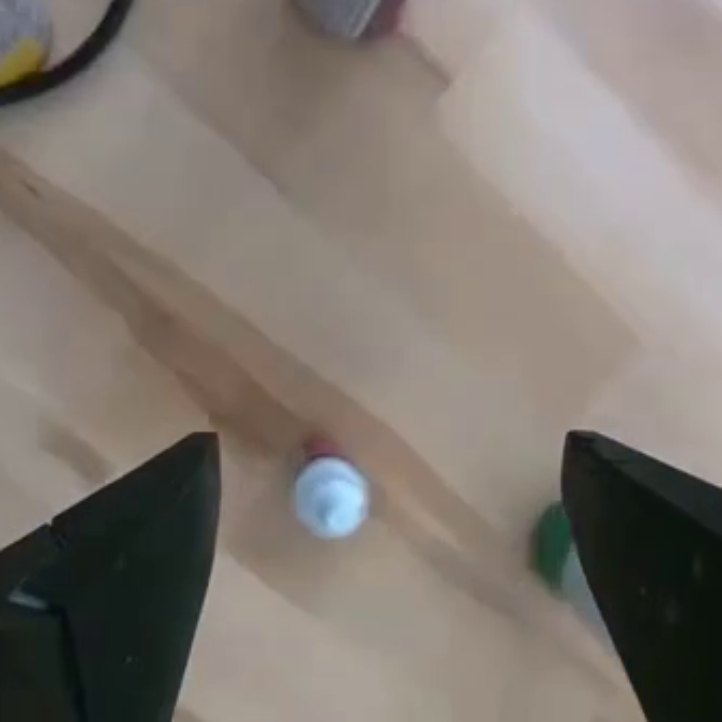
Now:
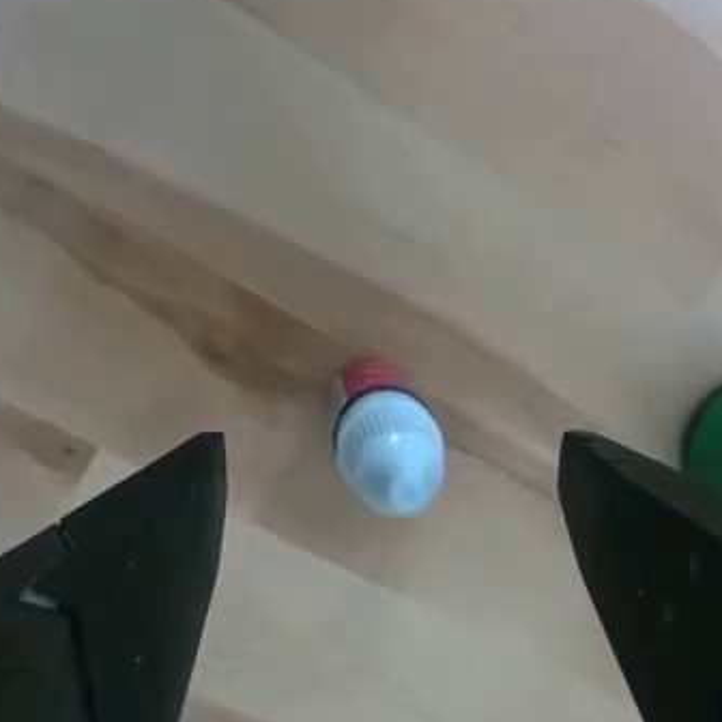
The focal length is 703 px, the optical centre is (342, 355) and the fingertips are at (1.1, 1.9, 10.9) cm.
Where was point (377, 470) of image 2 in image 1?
[323, 501]
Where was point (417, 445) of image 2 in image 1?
[352, 492]
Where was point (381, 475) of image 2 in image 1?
[325, 505]
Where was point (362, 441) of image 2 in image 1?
[317, 484]
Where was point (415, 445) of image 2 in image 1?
[350, 491]
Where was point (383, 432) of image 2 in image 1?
[330, 479]
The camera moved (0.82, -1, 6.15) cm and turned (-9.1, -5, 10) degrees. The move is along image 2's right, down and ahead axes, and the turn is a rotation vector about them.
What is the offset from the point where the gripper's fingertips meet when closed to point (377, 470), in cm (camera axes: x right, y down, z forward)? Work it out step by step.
In image 1: (323, 501)
Lens distortion: small
With the camera's turn undone = (323, 501) rotated by (9.1, 5, -10) degrees = (400, 384)
Disparity in y = 384 - 470 = -86 px
Pixels from centre = 384 - 355 = 29 px
Depth = (focal length * move down - pixels from centre * move ahead) / disparity = (703 * (-1) - 29 * 6.15) / (-86) = (-703 - 178.35) / (-86) = -881.35 / (-86) = 10.2 cm
Right of the camera = (x - centre x) * depth / focal length = (377 - 342) * 10.2 / 703 = 0.5 cm
Down from the camera = (y - centre y) * depth / focal length = (470 - 355) * 10.2 / 703 = 1.7 cm
From the fingertips = (right, down, depth) - fingertips = (0.5, 1.7, 10.2) - (1.1, 1.9, 10.9) = (-0.6, -0.2, -0.7) cm
Between the fingers? yes
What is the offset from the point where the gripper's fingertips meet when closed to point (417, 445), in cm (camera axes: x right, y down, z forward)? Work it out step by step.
In image 1: (352, 492)
Lens distortion: small
With the camera's turn undone = (352, 492) rotated by (9.1, 5, -10) degrees = (426, 371)
Disparity in y = 371 - 445 = -74 px
Pixels from centre = 371 - 355 = 16 px
Depth = (focal length * move down - pixels from centre * move ahead) / disparity = (703 * (-1) - 16 * 6.15) / (-74) = (-703 - 98.4) / (-74) = -801.4 / (-74) = 10.8 cm
Right of the camera = (x - centre x) * depth / focal length = (417 - 342) * 10.8 / 703 = 1.2 cm
Down from the camera = (y - centre y) * depth / focal length = (445 - 355) * 10.8 / 703 = 1.4 cm
From the fingertips = (right, down, depth) - fingertips = (1.2, 1.4, 10.8) - (1.1, 1.9, 10.9) = (0.1, -0.5, -0.1) cm
Between the fingers? yes
